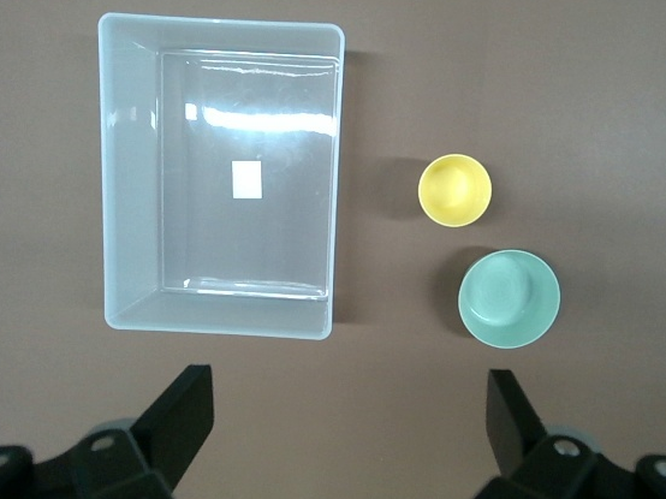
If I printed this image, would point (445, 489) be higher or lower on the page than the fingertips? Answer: Lower
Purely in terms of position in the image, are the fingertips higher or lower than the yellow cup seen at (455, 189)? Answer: Lower
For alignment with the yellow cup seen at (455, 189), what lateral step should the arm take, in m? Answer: Right 0.100 metres
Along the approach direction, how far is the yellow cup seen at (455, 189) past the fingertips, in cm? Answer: 40.9 centimetres
